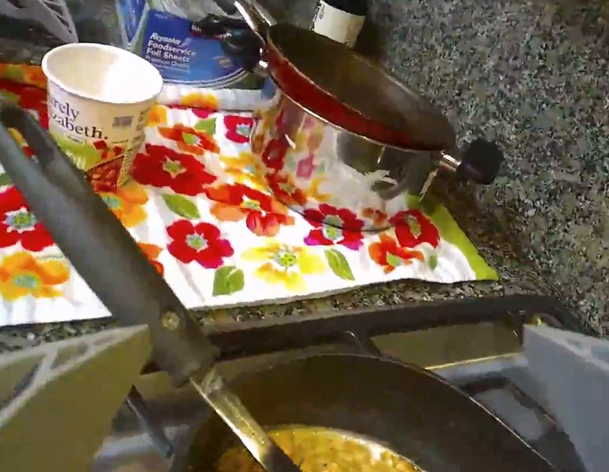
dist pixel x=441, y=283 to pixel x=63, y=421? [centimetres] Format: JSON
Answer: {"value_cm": 45.6}
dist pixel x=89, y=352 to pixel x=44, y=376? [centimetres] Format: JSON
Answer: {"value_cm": 1.2}
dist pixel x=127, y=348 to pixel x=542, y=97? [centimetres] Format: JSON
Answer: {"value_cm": 58.9}
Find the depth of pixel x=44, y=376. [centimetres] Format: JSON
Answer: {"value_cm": 8.1}
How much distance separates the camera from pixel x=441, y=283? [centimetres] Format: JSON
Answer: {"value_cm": 50.8}
